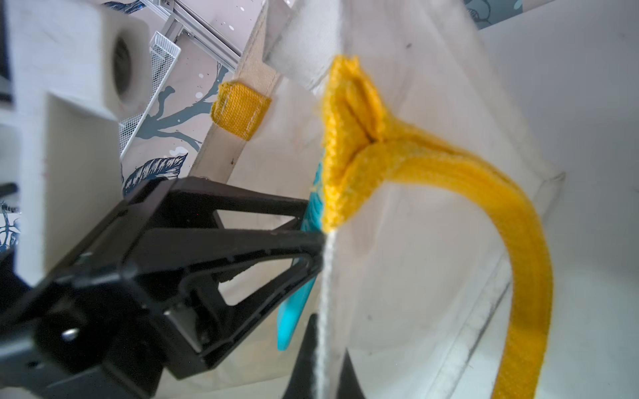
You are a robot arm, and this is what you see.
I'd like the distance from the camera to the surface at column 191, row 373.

3.5 inches

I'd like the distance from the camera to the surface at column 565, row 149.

7.9 inches

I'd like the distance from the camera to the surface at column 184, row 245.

2.9 inches

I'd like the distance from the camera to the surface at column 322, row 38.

2.7 inches

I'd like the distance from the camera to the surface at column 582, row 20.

9.1 inches

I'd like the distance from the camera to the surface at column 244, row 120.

6.3 inches

